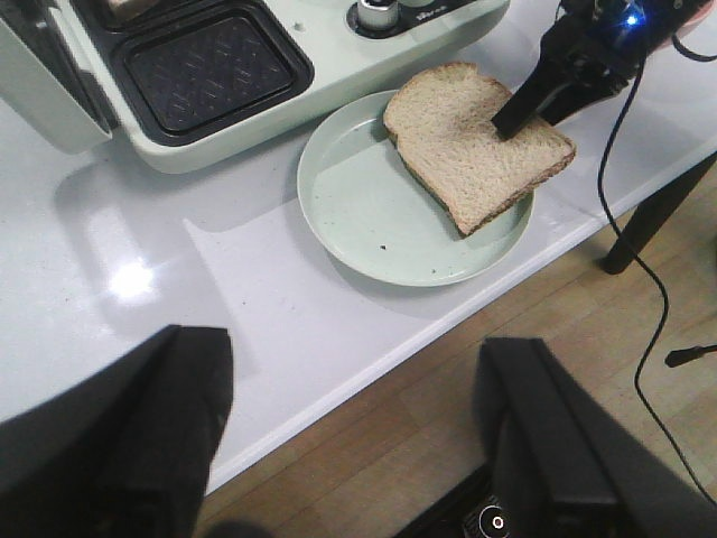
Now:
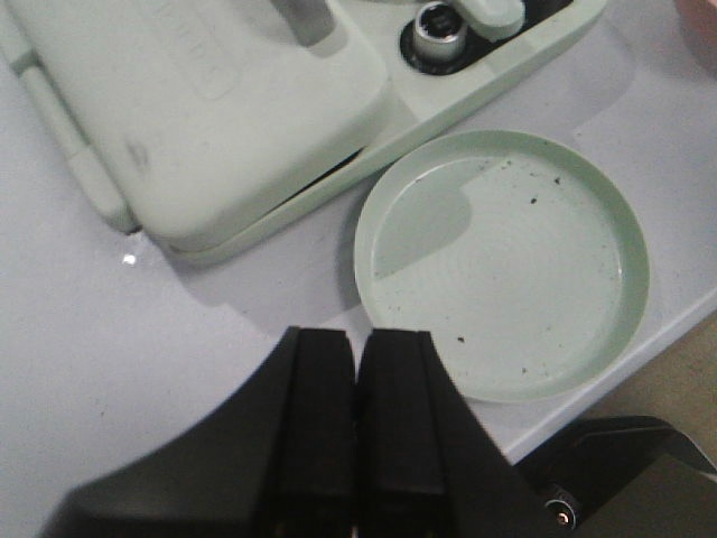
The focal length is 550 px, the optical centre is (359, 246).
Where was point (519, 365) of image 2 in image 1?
[429, 267]
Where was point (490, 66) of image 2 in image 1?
[413, 36]
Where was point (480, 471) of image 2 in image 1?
on the gripper
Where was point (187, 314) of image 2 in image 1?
[152, 223]
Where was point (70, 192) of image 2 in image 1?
hidden
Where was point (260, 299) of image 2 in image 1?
[216, 214]
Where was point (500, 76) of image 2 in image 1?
[419, 44]
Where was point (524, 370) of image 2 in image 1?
[434, 271]
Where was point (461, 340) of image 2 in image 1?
[383, 247]
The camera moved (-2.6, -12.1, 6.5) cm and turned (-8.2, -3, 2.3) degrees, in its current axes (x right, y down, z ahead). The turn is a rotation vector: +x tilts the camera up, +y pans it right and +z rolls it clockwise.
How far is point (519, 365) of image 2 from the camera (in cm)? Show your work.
Same point in image 1: (429, 267)
Lens distortion: small
Corrected for the turn = (429, 267) rotated by (8.2, 3, -2.3) degrees = (458, 184)
Parallax in y = 184 - 365 = -181 px
Pixels from centre = 184 - 246 = -62 px
Depth = (focal length · move down - pixels from centre · move ahead) / parallax = (550 · (-12.1) - (-62) · 6.5) / (-181) = (-6655 - (-403)) / (-181) = -6252 / (-181) = 34.5 cm
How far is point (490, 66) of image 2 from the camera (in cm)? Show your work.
Same point in image 1: (413, 36)
Lens distortion: small
Corrected for the turn = (413, 36) rotated by (8.2, 3, -2.3) degrees = (436, -65)
Parallax in y = -65 - 66 = -131 px
Pixels from centre = -65 - 246 = -311 px
Depth = (focal length · move down - pixels from centre · move ahead) / parallax = (550 · (-12.1) - (-311) · 6.5) / (-131) = (-6655 - (-2021.5)) / (-131) = -4633.5 / (-131) = 35.4 cm
